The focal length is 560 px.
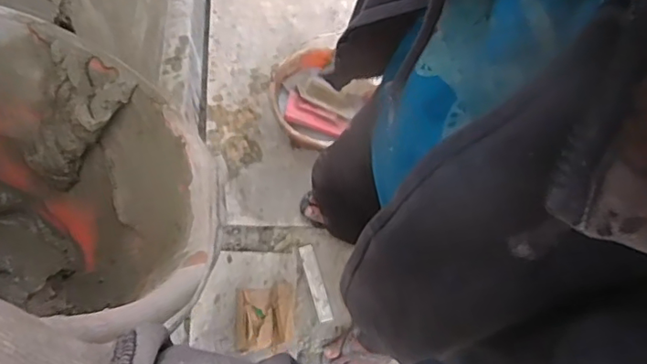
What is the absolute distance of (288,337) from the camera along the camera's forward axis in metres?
1.135

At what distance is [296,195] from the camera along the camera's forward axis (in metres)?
1.303

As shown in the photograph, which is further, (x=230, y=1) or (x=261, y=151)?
(x=230, y=1)

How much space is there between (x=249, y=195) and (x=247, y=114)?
193 millimetres

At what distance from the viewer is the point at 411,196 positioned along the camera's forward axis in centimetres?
34.2

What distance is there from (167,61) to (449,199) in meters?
0.988

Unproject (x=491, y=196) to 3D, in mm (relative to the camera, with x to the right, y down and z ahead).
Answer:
(79, 7, 264)

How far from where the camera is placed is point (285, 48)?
1401 mm

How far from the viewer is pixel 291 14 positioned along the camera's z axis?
1.405 metres

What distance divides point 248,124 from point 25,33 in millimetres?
948

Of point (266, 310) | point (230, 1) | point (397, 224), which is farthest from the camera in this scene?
point (230, 1)

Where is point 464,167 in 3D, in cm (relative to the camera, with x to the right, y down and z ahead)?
(7.1, -0.7, 28.1)

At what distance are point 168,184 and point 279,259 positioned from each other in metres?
0.866

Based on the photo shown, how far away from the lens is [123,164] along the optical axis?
0.422 metres

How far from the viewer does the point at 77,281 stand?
1.423ft

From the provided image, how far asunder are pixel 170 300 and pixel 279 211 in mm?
1001

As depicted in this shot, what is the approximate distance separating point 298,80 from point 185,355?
3.636ft

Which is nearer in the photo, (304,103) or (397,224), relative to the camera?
(397,224)

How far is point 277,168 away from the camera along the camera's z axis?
1324mm

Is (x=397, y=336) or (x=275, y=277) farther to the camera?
(x=275, y=277)

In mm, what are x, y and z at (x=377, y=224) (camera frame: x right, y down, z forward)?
(40, 31, 409)

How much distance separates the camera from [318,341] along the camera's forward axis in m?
1.208

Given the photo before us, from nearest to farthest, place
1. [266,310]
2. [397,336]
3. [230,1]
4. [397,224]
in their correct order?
[397,224] → [397,336] → [266,310] → [230,1]
